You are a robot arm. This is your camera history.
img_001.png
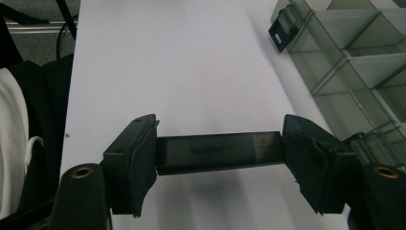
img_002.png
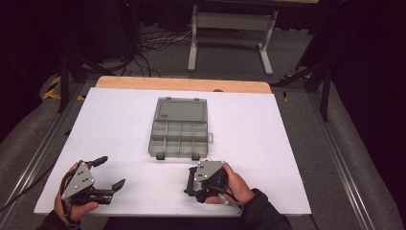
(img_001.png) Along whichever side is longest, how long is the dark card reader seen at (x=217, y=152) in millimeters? 53 millimetres
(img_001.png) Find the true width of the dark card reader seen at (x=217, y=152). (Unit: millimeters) 14 millimetres
